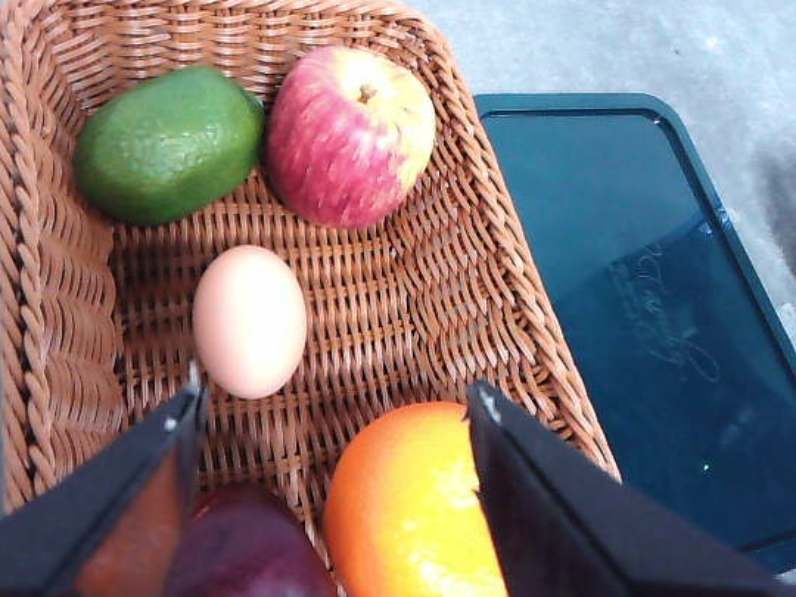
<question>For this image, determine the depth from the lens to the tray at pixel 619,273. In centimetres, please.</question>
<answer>approx. 36.8 centimetres</answer>
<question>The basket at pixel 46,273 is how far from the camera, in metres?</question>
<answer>approx. 0.221 metres</answer>
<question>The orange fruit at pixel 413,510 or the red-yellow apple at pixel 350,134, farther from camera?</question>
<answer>the red-yellow apple</answer>
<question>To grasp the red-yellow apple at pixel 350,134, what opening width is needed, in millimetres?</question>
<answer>approx. 68 millimetres</answer>
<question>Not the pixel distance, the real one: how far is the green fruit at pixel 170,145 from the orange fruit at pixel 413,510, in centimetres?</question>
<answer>approx. 15.4 centimetres</answer>
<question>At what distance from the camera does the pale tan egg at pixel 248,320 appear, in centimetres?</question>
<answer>approx. 24.3 centimetres</answer>
